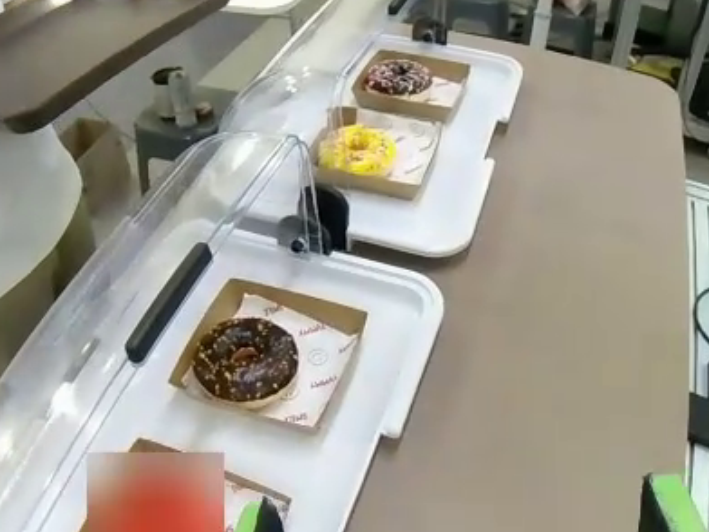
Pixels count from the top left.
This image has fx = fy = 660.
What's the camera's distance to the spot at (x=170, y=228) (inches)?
17.8 inches

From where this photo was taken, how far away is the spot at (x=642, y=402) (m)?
0.561 meters

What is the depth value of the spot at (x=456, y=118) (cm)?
85.9 centimeters

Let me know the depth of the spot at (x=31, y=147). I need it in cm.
70.8 centimeters

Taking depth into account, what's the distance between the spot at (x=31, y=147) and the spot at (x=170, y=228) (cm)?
37.9 centimeters

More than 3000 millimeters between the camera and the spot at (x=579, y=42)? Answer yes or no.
No

